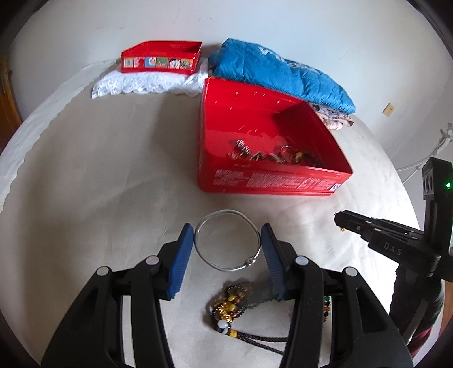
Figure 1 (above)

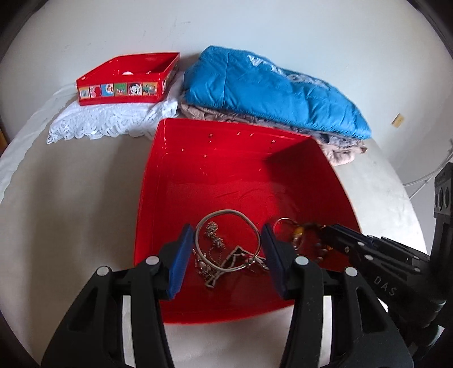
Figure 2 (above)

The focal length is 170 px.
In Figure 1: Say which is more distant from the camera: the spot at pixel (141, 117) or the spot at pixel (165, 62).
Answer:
the spot at pixel (165, 62)
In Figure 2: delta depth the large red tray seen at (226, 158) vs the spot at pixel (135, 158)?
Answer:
3.9 centimeters
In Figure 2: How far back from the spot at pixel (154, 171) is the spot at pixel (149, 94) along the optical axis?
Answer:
10.0 centimeters
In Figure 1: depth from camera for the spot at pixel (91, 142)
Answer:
23.1 centimeters
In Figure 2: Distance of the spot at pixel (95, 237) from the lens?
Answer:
16.2 centimeters
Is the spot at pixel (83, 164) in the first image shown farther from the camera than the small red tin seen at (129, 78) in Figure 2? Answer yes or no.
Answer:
no
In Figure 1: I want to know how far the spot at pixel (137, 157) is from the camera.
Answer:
23.7 centimeters
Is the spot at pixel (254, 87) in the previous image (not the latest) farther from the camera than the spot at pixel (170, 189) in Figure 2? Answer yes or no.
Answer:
yes
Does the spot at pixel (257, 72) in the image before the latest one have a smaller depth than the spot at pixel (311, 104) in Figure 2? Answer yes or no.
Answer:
no
